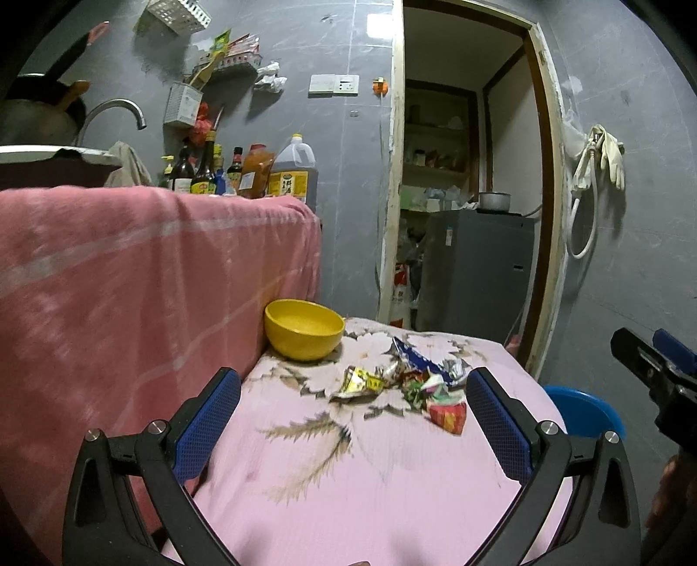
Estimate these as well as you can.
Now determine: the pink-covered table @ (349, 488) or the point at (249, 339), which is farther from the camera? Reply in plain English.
For the pink-covered table @ (349, 488) versus the point at (249, 339), the deeper object is the point at (249, 339).
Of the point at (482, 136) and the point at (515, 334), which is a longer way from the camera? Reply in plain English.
Seen from the camera, of the point at (482, 136) and the point at (515, 334) the further one is the point at (482, 136).
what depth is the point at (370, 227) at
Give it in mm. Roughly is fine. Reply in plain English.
The z-distance from the camera to the point at (370, 227) is 851 mm.
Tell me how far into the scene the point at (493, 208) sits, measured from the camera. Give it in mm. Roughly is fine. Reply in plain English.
The z-distance from the camera to the point at (493, 208) is 1294 mm.
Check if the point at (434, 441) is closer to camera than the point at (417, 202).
Yes
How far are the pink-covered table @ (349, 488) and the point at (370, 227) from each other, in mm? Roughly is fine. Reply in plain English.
The distance from the pink-covered table @ (349, 488) to the point at (370, 227) is 765 mm.
